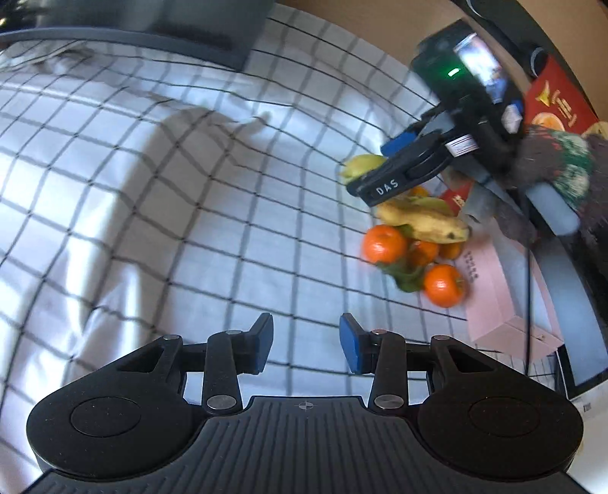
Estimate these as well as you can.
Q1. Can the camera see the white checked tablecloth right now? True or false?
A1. True.

